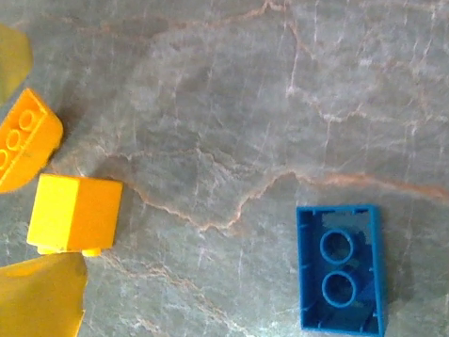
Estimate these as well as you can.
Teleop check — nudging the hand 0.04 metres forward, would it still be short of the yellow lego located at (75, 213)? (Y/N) Y
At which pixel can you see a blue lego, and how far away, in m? (341, 270), 0.144 metres
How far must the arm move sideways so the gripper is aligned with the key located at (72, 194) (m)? This image doesn't seem to have a key in it.
